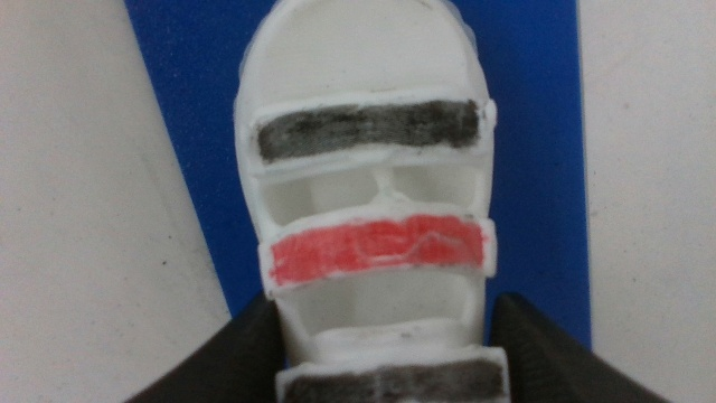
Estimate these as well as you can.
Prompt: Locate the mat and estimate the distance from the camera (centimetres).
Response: [191, 91], 13.1 cm

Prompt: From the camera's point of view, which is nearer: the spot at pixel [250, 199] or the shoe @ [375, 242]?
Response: The shoe @ [375, 242]

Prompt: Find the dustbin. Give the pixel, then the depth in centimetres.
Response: Not in this picture

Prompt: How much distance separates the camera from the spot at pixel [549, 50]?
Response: 12.9 cm

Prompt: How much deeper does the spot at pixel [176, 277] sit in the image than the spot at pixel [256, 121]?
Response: 5.0 cm

